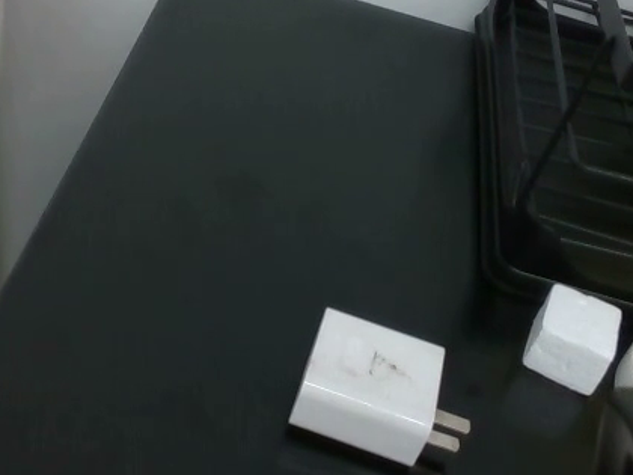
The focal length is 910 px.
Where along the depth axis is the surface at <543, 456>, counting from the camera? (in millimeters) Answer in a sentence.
That's 384 mm.
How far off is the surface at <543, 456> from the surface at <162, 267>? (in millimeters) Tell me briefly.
Best guess: 185 mm.
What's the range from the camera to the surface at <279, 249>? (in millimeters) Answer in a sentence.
It's about 443 mm away.
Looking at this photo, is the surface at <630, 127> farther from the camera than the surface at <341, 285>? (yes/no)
yes
